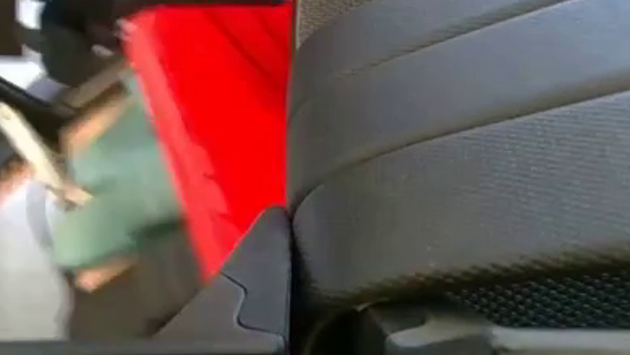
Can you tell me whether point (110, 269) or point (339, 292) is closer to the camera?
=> point (339, 292)
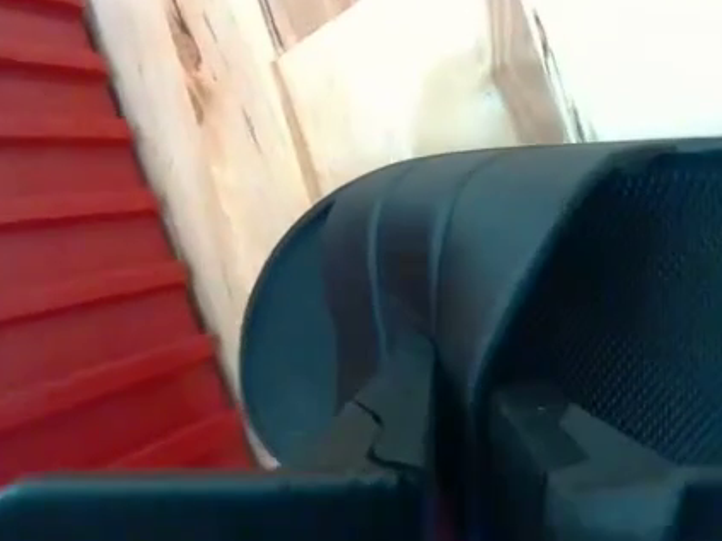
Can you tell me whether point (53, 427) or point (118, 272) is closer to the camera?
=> point (53, 427)
